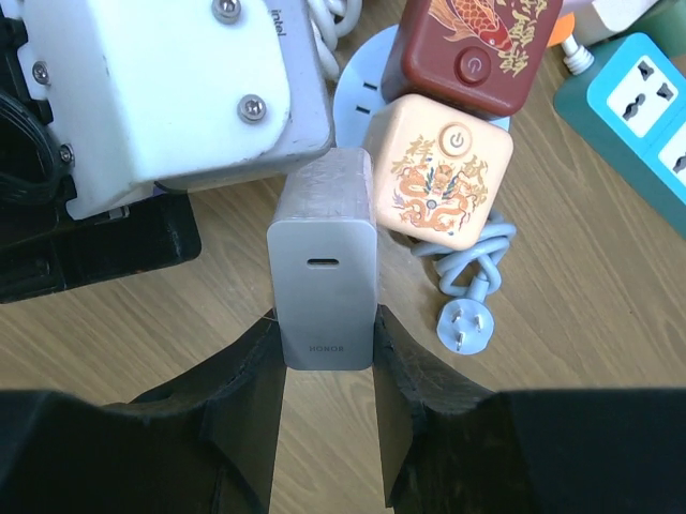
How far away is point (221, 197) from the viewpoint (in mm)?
256

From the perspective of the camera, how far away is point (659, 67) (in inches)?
9.37

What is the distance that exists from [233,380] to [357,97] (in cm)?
17.6

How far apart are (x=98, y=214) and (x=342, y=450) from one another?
0.836ft

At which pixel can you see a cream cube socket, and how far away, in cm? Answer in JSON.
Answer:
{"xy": [448, 182], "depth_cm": 17.5}

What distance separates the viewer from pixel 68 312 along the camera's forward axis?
26.1 cm

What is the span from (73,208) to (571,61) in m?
0.269

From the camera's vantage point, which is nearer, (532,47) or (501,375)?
(532,47)

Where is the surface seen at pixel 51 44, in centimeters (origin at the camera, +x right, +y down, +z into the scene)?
(-6.9, -5.1, 9.8)

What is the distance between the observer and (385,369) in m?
0.098

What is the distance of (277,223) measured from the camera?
0.106 meters

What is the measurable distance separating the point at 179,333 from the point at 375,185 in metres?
0.173

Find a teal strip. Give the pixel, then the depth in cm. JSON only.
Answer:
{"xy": [643, 107], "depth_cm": 24.3}

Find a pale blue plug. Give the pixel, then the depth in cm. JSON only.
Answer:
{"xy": [466, 321], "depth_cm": 26.5}

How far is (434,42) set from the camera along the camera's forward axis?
0.543 feet

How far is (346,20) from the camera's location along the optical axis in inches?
8.38

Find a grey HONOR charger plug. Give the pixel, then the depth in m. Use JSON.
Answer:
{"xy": [322, 273], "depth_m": 0.113}

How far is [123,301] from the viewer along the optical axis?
0.264 meters

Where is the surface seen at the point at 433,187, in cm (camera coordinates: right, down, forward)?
(3.7, -3.0, 17.5)

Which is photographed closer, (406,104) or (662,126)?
(406,104)

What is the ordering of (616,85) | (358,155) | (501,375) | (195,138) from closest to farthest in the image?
(195,138) → (358,155) → (616,85) → (501,375)
